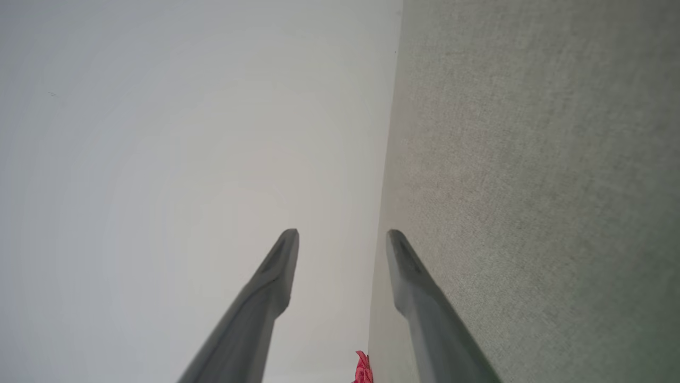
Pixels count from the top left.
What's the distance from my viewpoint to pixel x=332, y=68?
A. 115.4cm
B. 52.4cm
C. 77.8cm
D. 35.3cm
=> B. 52.4cm
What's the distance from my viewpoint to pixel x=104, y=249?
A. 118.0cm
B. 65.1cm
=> B. 65.1cm
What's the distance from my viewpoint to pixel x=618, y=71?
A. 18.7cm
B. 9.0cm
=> B. 9.0cm
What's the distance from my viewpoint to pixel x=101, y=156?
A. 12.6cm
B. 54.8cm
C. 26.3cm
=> B. 54.8cm
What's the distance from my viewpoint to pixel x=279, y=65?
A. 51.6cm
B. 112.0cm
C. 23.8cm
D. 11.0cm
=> A. 51.6cm
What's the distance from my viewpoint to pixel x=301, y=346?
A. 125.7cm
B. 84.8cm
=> B. 84.8cm
